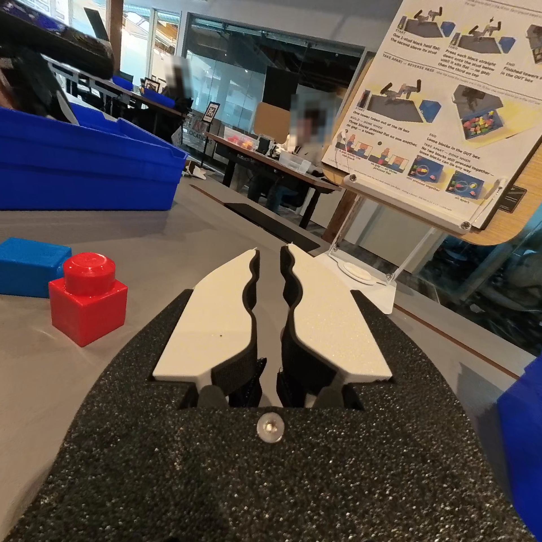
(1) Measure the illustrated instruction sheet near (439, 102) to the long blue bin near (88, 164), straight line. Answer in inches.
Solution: ~20.7 inches
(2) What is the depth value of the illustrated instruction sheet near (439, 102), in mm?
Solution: 370 millimetres.
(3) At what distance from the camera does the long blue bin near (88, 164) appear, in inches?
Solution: It's roughly 10.9 inches from the lens.
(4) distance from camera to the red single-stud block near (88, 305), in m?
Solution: 0.143 metres, roughly.
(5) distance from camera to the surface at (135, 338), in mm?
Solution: Maybe 73 millimetres.
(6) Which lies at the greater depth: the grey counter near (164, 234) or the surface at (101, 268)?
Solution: The grey counter near (164, 234) lies farther out.
